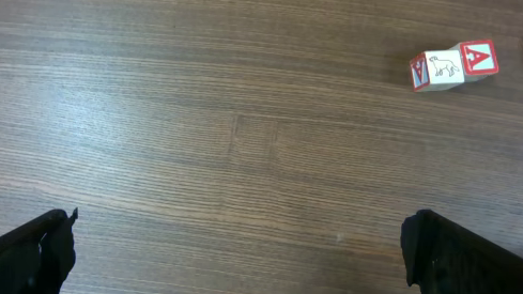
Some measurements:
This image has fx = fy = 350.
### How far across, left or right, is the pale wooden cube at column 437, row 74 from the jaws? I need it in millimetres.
That's 161 millimetres right.

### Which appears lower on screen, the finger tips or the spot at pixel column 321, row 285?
The spot at pixel column 321, row 285 is lower in the photo.

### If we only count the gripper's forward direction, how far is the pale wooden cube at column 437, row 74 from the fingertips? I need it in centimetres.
Approximately 20.1 centimetres.

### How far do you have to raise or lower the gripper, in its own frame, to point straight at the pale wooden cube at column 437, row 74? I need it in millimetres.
Move the gripper 31 millimetres down.

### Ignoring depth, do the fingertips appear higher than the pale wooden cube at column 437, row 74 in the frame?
No.

